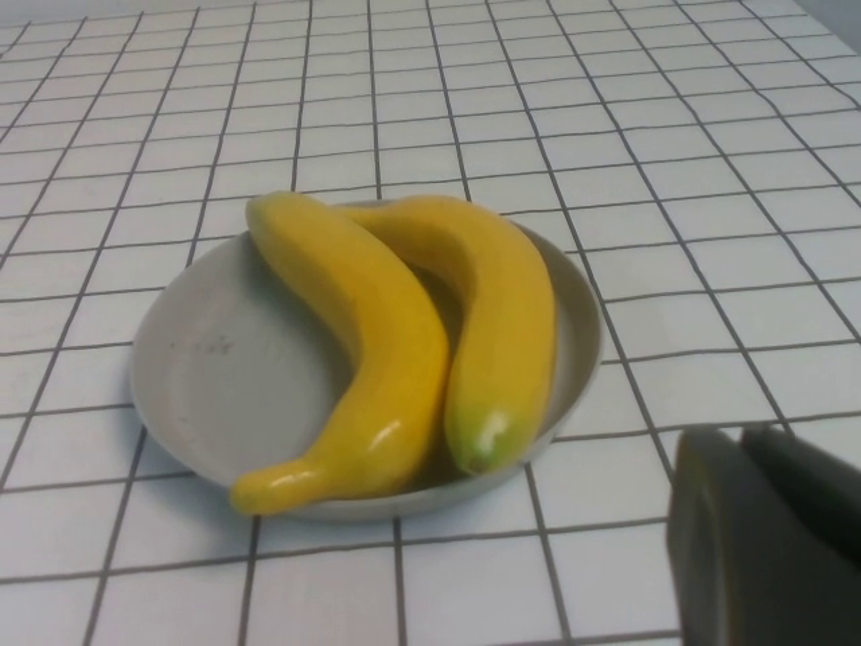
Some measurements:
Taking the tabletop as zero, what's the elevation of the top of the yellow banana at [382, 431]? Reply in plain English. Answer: Measured up from the tabletop, the highest point of the yellow banana at [382, 431] is at 4.6 cm.
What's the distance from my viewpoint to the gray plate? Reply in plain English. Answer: The z-distance from the camera to the gray plate is 33.0 cm.
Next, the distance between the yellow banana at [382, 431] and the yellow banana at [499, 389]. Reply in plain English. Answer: A straight line from the yellow banana at [382, 431] to the yellow banana at [499, 389] would be 3.9 cm long.
